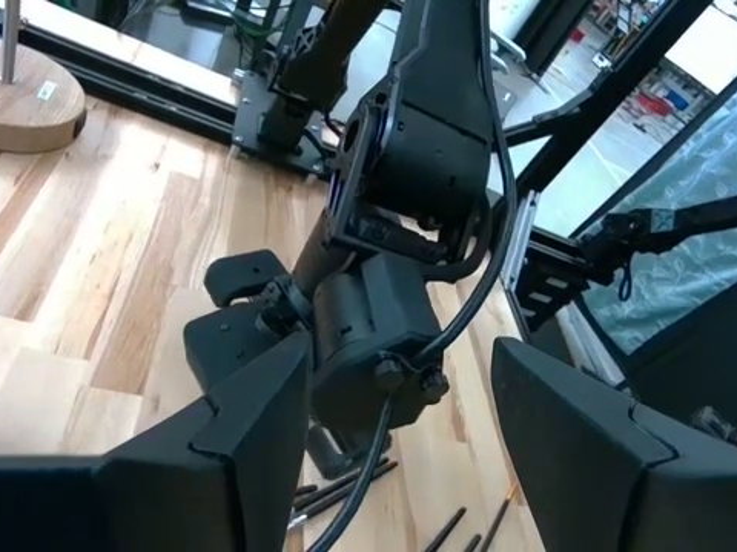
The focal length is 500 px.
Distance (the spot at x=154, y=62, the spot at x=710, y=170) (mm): 2116
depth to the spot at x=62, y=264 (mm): 418
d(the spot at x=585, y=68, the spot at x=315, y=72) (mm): 4894
